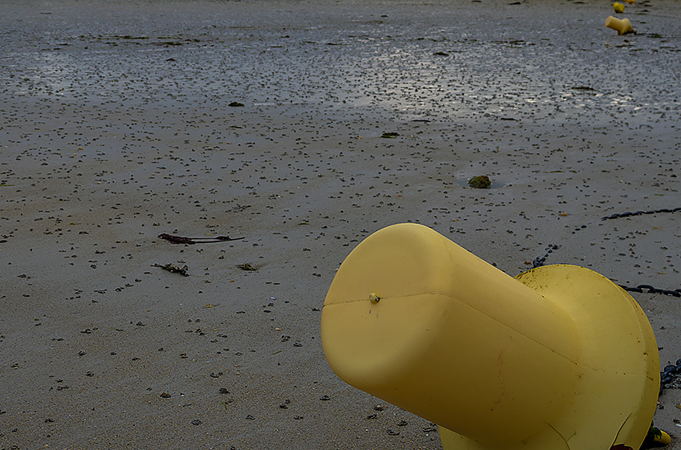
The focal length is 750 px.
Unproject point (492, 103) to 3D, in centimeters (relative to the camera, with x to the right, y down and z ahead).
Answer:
(223, -180, 1100)

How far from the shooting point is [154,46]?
728 inches

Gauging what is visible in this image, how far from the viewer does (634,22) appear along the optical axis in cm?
2818

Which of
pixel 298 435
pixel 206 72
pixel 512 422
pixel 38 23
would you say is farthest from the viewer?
pixel 38 23

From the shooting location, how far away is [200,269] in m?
4.74

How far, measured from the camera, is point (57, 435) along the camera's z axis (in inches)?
120

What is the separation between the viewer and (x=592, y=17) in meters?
30.5

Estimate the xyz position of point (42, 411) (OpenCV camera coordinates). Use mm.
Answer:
(-1237, 769, 3186)

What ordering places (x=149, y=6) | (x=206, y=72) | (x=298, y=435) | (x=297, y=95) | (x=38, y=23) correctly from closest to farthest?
(x=298, y=435)
(x=297, y=95)
(x=206, y=72)
(x=38, y=23)
(x=149, y=6)

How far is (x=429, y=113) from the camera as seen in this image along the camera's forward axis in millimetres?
10178

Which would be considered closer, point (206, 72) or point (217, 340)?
point (217, 340)

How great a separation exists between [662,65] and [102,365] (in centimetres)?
1499

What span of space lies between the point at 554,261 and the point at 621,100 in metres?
7.15

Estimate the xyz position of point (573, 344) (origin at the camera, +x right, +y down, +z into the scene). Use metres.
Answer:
(0.83, 0.42, 2.74)

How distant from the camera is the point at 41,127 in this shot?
8.73 metres

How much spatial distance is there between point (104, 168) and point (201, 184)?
3.65 ft

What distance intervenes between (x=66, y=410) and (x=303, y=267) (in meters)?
1.92

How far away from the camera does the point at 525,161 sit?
7.53 m

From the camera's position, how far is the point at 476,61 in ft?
53.8

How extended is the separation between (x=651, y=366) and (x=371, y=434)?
3.71ft

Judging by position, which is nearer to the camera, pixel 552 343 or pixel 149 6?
pixel 552 343

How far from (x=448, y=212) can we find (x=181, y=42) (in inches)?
618

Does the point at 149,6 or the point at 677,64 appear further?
the point at 149,6
